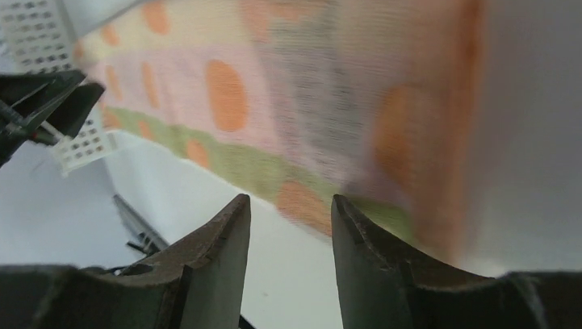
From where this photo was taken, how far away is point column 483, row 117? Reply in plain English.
The depth is 10.2 centimetres.

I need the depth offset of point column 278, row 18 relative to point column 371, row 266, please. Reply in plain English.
7.1 centimetres farther.

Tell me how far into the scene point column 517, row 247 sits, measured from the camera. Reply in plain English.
It's 11.0 centimetres away.

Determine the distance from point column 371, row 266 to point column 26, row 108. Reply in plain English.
I'd say 45.4 centimetres.

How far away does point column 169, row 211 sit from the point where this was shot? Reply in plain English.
Somewhere near 48.9 centimetres.

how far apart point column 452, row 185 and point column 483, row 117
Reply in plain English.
Roughly 2.7 centimetres.

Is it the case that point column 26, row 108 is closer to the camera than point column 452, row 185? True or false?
false

